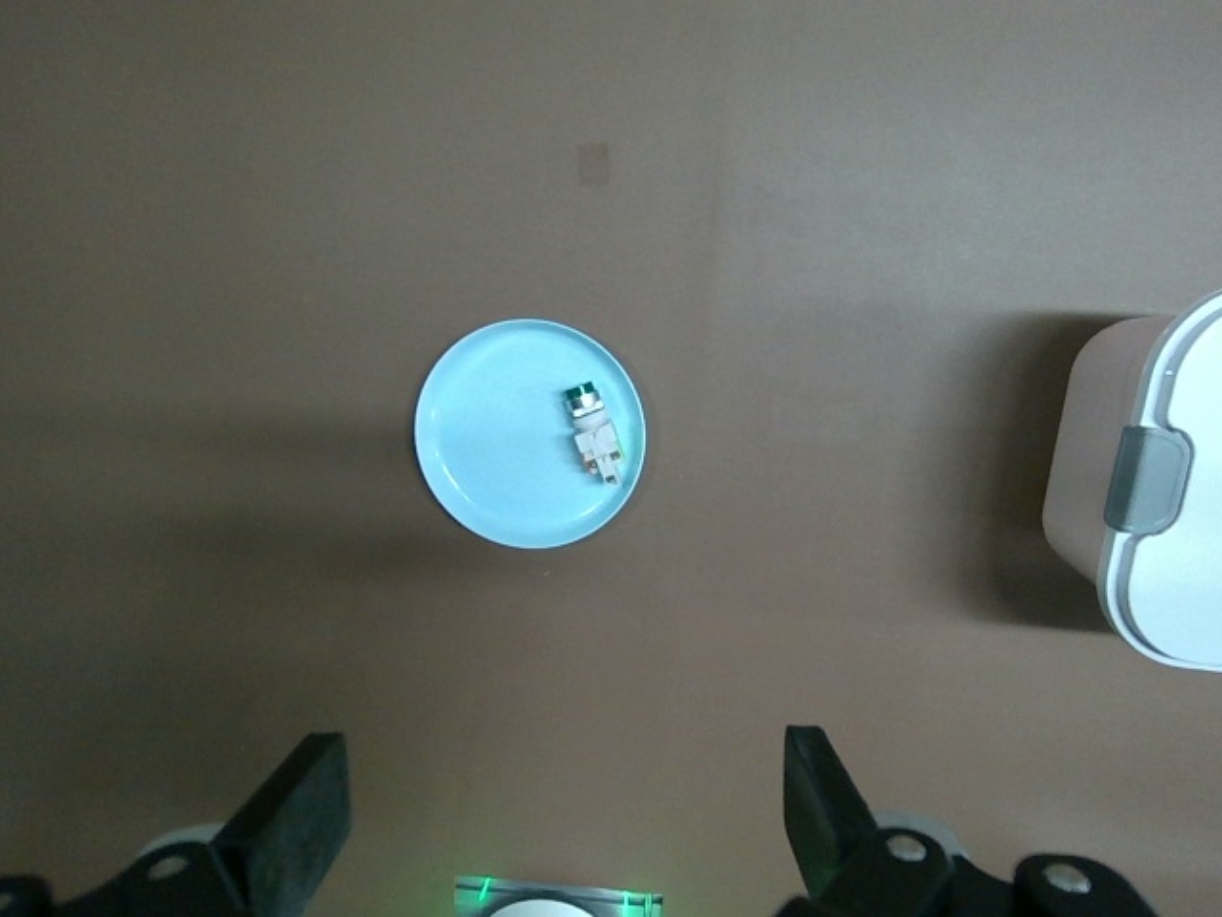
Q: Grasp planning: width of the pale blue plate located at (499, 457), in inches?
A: Best guess: 7.2 in.
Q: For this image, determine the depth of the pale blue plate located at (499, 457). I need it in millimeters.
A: It's roughly 604 mm from the lens.
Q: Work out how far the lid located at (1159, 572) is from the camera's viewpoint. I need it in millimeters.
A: 447 mm or so.
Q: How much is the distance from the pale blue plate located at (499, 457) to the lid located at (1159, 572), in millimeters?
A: Roughly 461 mm.
